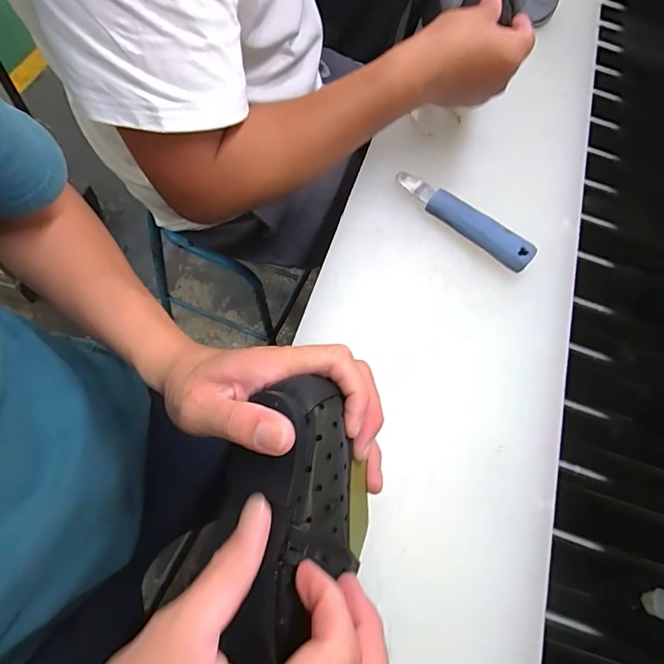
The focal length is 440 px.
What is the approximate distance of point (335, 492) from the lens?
25.6 centimetres

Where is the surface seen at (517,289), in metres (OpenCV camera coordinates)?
(0.180, -0.041, 0.426)

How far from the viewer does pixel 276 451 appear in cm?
23.5

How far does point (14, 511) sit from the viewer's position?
28.8 cm

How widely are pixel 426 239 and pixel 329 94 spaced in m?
0.159

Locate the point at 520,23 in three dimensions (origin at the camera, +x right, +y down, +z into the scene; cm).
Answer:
(17.2, -28.1, 40.0)

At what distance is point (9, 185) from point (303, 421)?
23.4cm

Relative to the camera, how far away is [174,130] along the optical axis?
332 mm

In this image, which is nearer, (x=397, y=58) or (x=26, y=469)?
(x=26, y=469)

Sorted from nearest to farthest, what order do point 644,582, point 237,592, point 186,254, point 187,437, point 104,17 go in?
1. point 237,592
2. point 104,17
3. point 644,582
4. point 187,437
5. point 186,254

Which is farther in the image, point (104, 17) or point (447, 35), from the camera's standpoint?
point (447, 35)

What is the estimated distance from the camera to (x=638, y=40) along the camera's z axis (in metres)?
0.718

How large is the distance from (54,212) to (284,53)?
30.6 centimetres

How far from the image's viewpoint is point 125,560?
377 millimetres

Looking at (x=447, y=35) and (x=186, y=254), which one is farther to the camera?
(x=186, y=254)

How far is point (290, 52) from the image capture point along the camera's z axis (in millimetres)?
493

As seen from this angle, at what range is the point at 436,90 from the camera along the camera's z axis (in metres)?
0.396

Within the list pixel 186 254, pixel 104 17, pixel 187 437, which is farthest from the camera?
pixel 186 254

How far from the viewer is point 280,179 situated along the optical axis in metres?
0.410

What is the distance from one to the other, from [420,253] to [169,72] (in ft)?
0.849

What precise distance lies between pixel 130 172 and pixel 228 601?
525 millimetres

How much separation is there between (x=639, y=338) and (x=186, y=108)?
504 millimetres

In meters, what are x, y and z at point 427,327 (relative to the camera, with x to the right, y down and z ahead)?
(0.094, -0.004, 0.433)
